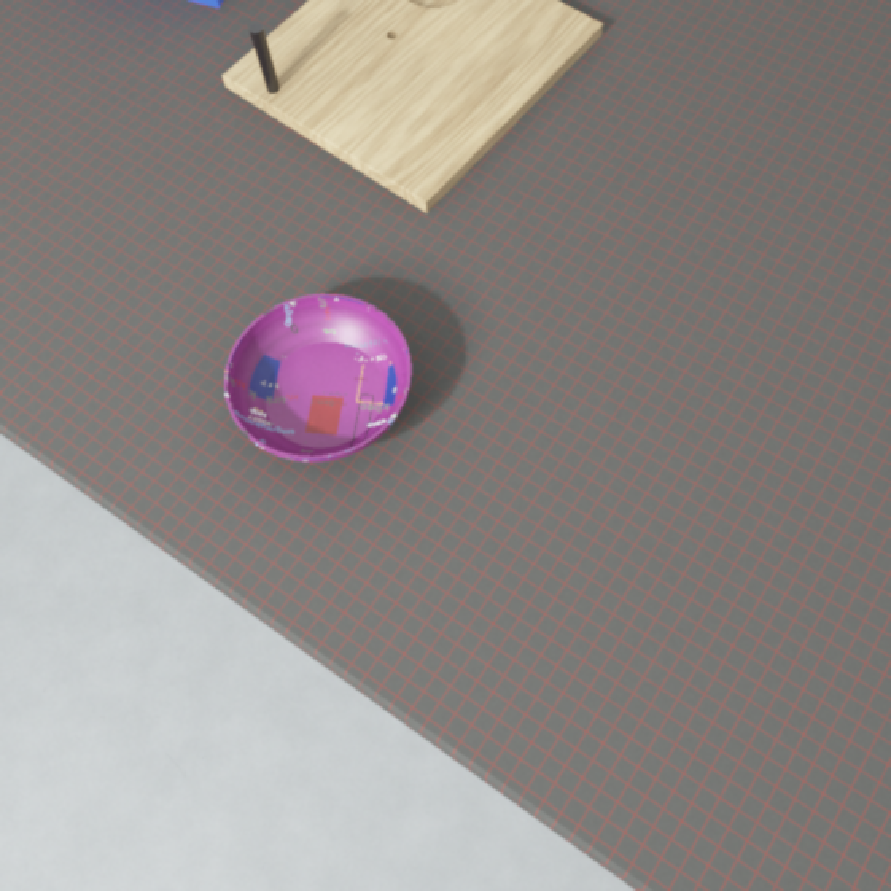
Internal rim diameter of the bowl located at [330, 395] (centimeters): 9
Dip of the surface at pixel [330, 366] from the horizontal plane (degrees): 0
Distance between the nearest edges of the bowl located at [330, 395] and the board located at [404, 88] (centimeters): 8
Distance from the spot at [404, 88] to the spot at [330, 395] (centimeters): 20
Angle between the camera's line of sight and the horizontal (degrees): 65
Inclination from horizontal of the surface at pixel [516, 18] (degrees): 0
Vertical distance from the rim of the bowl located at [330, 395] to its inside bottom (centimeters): 2
